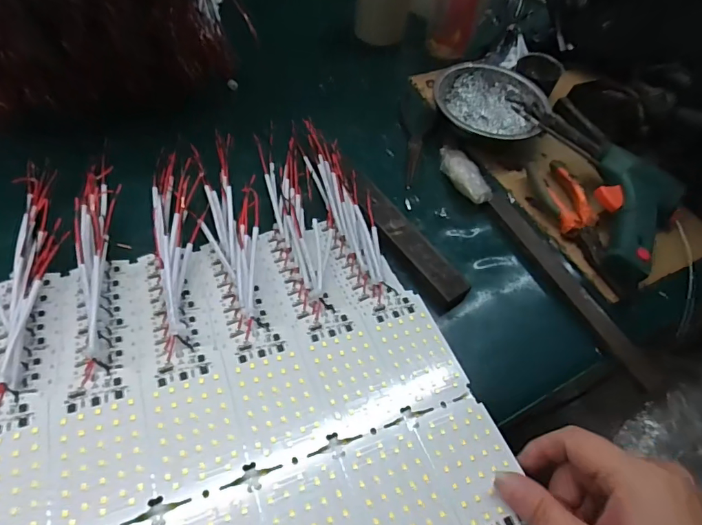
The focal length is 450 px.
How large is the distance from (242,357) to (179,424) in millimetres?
54

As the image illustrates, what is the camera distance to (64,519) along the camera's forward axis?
230 mm

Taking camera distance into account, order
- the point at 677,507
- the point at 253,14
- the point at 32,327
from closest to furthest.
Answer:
the point at 677,507
the point at 32,327
the point at 253,14

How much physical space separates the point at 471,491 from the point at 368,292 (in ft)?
0.512

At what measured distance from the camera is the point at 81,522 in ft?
0.756

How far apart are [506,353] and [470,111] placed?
288mm

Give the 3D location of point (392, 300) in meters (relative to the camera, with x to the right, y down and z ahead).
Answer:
(0.031, 0.029, 0.340)

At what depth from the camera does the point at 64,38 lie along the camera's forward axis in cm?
42.5

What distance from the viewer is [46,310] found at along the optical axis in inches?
13.07

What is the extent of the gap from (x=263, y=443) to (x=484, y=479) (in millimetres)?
131

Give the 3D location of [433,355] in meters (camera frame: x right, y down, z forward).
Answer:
(0.058, 0.065, 0.314)

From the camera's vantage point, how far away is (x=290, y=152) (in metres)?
0.439

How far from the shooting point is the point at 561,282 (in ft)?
1.330

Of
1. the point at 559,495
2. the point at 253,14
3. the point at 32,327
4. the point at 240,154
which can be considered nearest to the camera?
the point at 559,495

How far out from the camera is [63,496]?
9.25 inches

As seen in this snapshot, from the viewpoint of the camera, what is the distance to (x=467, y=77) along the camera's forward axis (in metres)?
0.522

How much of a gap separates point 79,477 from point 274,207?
24.5 cm

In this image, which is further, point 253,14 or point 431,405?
point 253,14

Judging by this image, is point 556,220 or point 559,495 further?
point 556,220

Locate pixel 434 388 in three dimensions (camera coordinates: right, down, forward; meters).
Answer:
(0.055, 0.083, 0.298)

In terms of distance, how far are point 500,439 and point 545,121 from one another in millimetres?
333

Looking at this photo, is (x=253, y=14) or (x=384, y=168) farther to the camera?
(x=253, y=14)

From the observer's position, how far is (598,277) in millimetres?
411
